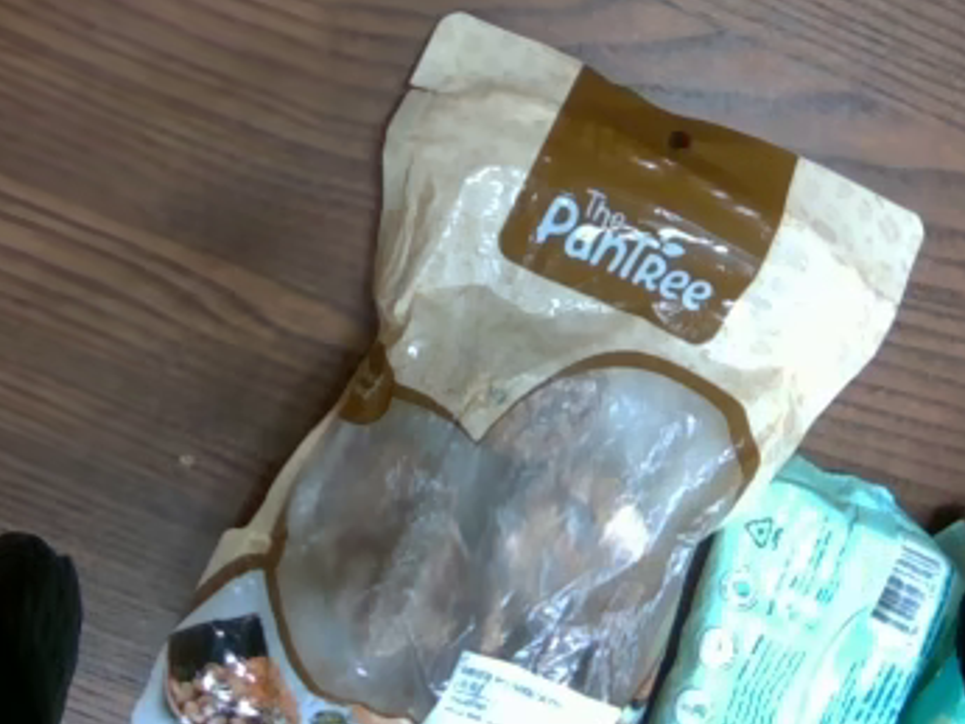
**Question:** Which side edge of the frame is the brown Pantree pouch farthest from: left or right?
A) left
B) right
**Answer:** A)

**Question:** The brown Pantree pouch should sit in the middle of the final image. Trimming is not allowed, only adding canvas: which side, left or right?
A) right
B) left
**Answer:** A)

